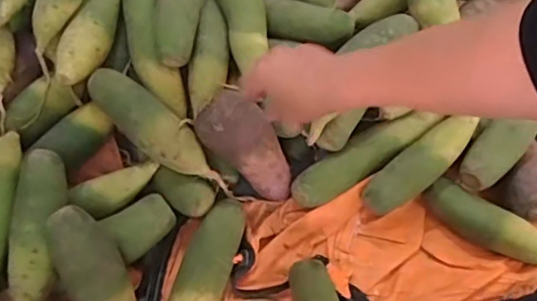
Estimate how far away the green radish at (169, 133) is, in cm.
70.2
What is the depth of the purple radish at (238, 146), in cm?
71.3
